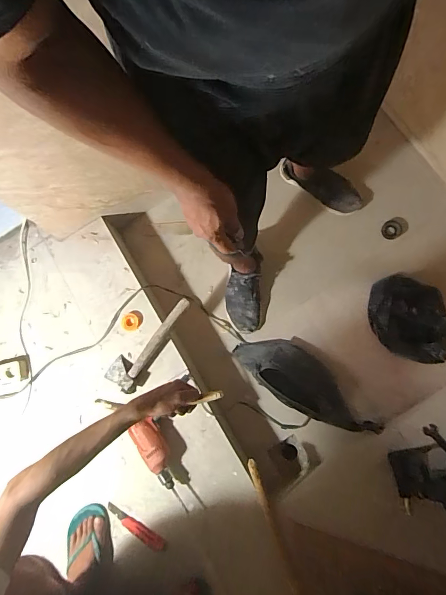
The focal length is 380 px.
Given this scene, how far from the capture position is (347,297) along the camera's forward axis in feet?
4.04

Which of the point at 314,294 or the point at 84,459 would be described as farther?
the point at 314,294

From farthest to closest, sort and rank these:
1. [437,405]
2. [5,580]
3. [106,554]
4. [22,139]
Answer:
[437,405] > [106,554] > [22,139] > [5,580]

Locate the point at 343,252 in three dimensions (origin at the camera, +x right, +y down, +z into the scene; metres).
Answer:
(0.396, -0.148, 1.244)

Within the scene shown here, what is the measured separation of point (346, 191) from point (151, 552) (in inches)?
46.37

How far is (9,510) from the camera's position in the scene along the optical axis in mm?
635

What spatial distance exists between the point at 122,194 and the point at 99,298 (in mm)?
333

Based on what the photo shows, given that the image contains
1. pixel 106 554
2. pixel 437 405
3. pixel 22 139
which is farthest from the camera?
pixel 437 405

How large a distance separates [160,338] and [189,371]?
127mm

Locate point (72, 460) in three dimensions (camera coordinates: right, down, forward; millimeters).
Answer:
(-261, 282, 656)

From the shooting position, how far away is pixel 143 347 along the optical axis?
1.12 metres

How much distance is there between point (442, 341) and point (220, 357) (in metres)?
0.66

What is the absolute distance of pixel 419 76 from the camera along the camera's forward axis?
1.02 metres

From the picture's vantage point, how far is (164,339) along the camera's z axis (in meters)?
1.11

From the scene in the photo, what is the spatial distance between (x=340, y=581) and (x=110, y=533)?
0.64m

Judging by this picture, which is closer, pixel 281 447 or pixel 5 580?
pixel 5 580

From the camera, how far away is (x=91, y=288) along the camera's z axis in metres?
1.19

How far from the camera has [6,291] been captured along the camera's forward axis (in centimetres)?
119.5

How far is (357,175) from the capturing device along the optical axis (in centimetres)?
122.8

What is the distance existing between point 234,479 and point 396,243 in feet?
2.88

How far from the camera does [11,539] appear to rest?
24.66 inches

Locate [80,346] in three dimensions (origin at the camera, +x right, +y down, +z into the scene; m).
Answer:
(-0.436, 0.150, 1.156)

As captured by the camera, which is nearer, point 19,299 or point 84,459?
point 84,459
